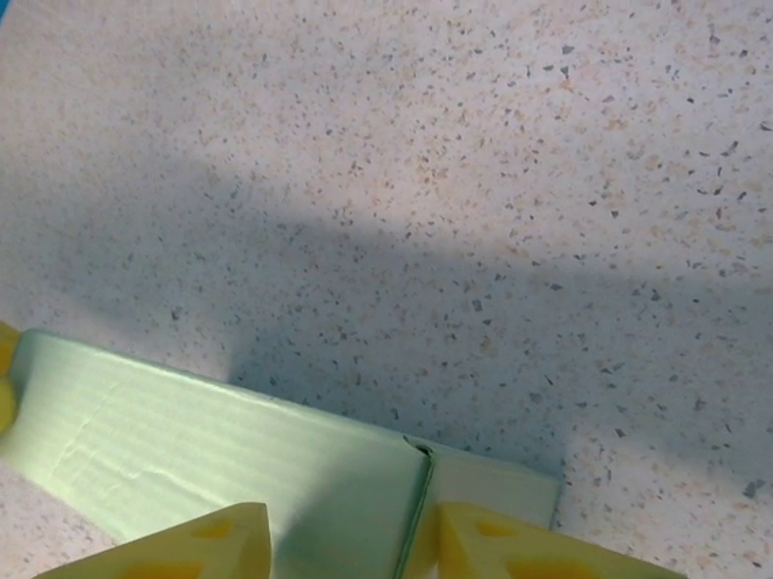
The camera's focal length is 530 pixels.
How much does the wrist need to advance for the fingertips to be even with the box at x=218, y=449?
Around 0.8 inches.
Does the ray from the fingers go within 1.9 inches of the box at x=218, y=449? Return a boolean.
True
